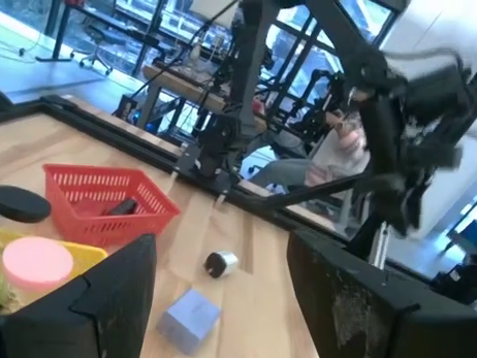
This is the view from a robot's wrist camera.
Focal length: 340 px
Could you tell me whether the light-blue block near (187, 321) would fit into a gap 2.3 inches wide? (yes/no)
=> yes
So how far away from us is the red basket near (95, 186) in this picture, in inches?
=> roughly 18.3 inches
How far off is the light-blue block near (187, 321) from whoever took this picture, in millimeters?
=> roughly 330 millimeters
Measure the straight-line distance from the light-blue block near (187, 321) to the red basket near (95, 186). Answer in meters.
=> roughly 0.232 meters
